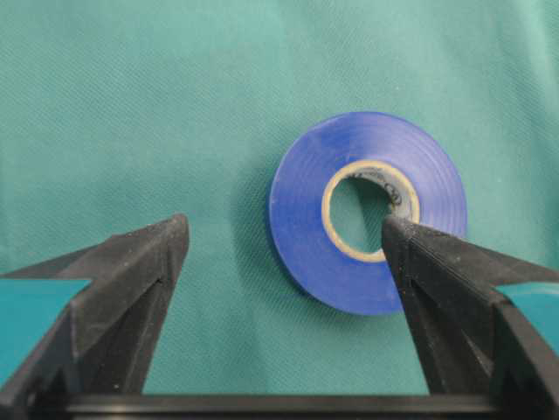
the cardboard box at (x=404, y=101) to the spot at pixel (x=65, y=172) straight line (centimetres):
Not in this picture.
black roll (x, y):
Not found.
estimated depth of the blue tape roll at (x=367, y=223) (centimetres):
22.5
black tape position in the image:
No black tape in this image.
